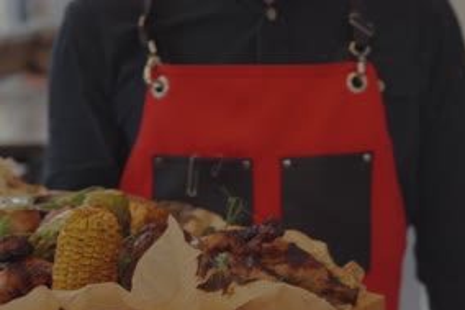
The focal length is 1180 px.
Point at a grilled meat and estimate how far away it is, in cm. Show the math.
Pixel: (266, 263)
Edges: (197, 246), (357, 287)
Span in the image = √((357 - 197)² + (287 - 246)²) = 165 px
Actual span ≈ 14.4 cm
Distance = focal length · actual span / span in the image = 1180 · 14.4 / 165 = 103.0 cm
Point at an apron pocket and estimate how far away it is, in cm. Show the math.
Pixel: (331, 202)
Edges: (306, 158), (367, 268)
Span in the image = √((367 - 306)² + (268 - 158)²) = 126 px
Actual span ≈ 15.0 cm
Distance = focal length · actual span / span in the image = 1180 · 15.0 / 126 = 140.5 cm
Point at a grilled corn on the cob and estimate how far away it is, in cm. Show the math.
Pixel: (87, 250)
Edges: (69, 289), (105, 209)
Span in the image = √((105 - 69)² + (289 - 209)²) = 88 px
Actual span ≈ 7.6 cm
Distance = focal length · actual span / span in the image = 1180 · 7.6 / 88 = 101.9 cm
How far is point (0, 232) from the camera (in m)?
1.10
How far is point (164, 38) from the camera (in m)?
1.43
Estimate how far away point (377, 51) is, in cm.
143.8
